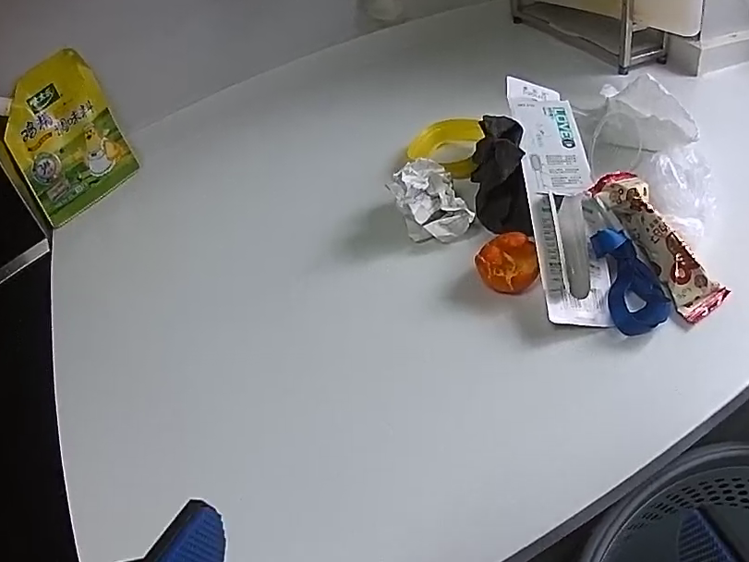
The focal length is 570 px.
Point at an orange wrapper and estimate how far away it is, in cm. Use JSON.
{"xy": [505, 265], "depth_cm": 38.3}
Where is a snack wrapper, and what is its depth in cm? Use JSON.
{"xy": [674, 251], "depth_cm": 36.9}
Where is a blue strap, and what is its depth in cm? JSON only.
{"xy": [630, 288], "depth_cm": 38.2}
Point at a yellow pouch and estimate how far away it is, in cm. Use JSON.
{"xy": [69, 140], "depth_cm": 49.5}
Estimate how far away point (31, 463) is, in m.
0.344
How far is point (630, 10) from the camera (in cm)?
52.7
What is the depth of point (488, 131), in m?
0.418
